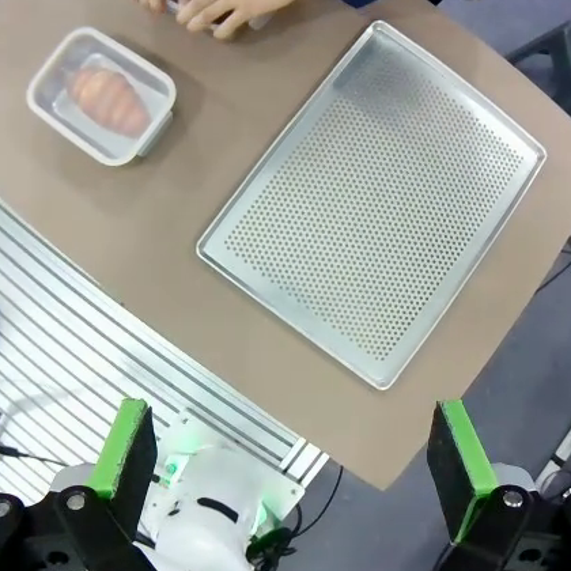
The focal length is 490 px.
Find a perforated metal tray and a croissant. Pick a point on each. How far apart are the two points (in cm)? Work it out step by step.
Perforated metal tray: pixel (360, 223), depth ≈ 62.4 cm
Croissant: pixel (104, 93), depth ≈ 57.3 cm
Difference in the image plane ≈ 36.9 cm
Depth difference = 62.4 - 57.3 = 5.1 cm
Total distance = √(difference in the image plane² + depth difference²) = √(36.9² + 5.1²) = 37.3 cm
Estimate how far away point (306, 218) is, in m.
0.62
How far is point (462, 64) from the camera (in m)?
0.63
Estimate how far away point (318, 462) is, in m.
0.76
